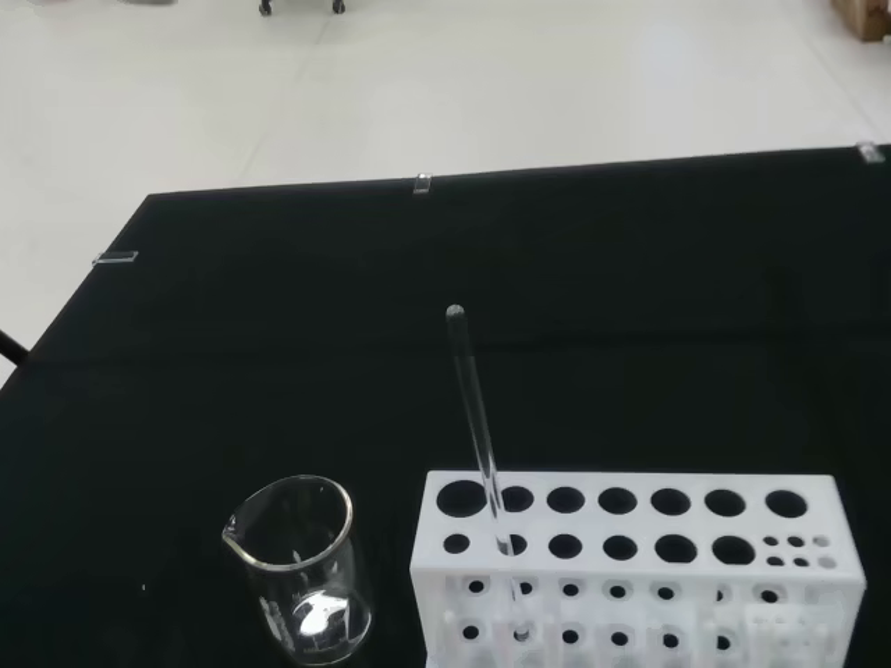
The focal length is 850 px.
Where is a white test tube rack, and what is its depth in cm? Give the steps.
Location: (634, 572)
Endpoints: (409, 569), (862, 569)
Span in pixels = 862 − 409 = 453 px
Real span ≈ 22.7 cm
Distance = focal length × real span ÷ span in pixels = 850 × 22.7 ÷ 453 = 42.6 cm
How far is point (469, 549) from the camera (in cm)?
45.8
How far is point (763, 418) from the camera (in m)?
0.632
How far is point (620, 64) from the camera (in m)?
2.974
